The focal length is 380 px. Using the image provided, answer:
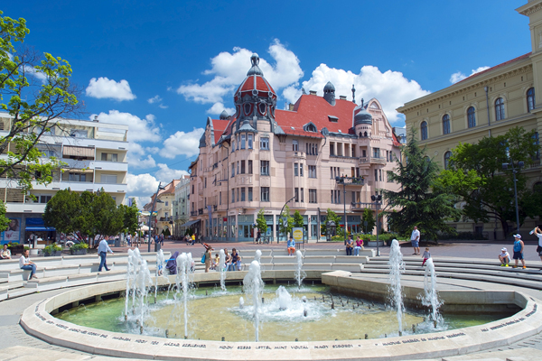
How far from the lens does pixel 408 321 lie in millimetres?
10242

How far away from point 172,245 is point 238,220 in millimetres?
9825

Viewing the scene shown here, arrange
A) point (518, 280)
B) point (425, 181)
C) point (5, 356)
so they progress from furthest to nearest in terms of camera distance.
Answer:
point (425, 181) → point (518, 280) → point (5, 356)

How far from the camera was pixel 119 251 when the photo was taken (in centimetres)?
3406

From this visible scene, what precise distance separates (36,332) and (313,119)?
53.9 m

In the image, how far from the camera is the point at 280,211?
51.8 meters

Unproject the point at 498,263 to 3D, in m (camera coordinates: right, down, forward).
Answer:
(9.78, 3.56, 16.34)

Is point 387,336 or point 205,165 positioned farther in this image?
point 205,165

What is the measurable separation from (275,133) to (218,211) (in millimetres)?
14455

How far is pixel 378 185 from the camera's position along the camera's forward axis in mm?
58906

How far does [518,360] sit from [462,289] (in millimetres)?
6930

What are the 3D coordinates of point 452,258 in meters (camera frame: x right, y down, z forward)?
(9.09, 3.92, 19.06)

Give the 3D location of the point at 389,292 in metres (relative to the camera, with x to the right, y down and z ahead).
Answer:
(4.06, 3.84, 12.97)

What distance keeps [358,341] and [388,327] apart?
12.7 ft

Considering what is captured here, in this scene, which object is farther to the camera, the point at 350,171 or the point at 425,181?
the point at 350,171

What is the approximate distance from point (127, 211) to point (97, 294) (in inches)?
806

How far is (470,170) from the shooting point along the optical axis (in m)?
37.6

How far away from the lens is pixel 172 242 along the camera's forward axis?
60375 millimetres

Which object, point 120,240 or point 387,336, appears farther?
point 120,240

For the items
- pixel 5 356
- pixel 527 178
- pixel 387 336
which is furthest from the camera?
pixel 527 178

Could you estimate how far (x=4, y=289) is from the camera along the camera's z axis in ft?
40.0

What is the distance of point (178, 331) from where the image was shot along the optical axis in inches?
373

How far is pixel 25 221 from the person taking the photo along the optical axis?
4375 cm
